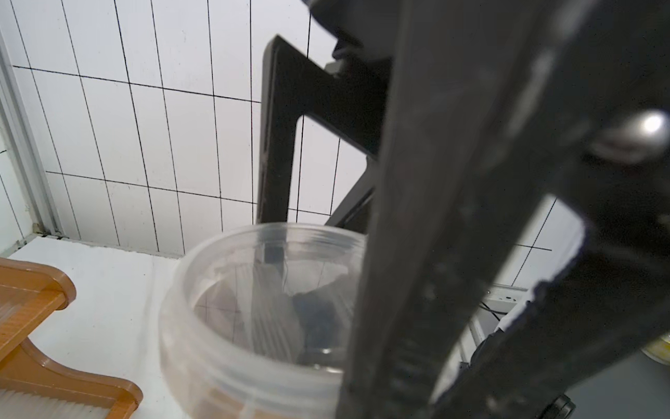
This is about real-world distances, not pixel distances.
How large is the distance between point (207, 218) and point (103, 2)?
0.332 m

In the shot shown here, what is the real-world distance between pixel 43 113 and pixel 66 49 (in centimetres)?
11.0

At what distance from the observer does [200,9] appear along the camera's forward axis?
511 mm

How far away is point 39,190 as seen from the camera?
0.589 meters

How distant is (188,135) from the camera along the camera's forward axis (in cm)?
57.3

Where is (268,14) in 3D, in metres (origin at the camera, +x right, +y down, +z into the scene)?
(-0.094, -0.253, 0.511)

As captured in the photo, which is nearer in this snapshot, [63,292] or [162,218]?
[63,292]

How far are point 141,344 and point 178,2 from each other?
0.445 meters

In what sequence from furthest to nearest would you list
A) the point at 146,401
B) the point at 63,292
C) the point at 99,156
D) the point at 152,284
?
1. the point at 99,156
2. the point at 152,284
3. the point at 146,401
4. the point at 63,292

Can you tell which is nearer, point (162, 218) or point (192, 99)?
point (192, 99)

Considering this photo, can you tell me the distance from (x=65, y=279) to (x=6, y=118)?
443mm

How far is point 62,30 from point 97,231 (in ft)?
1.030

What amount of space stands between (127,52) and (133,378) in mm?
439

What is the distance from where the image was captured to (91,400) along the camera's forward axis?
1.138 feet

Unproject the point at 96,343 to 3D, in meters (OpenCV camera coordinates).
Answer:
(-0.306, 0.162, 0.419)

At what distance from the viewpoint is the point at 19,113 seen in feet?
1.826

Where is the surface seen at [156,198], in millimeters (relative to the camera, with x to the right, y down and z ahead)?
(-320, -17, 615)

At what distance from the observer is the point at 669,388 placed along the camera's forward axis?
51.0 cm

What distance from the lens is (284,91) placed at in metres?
0.120

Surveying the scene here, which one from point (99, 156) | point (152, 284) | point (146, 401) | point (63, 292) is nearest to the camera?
point (63, 292)

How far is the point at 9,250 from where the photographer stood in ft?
1.890

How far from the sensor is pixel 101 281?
0.514 meters
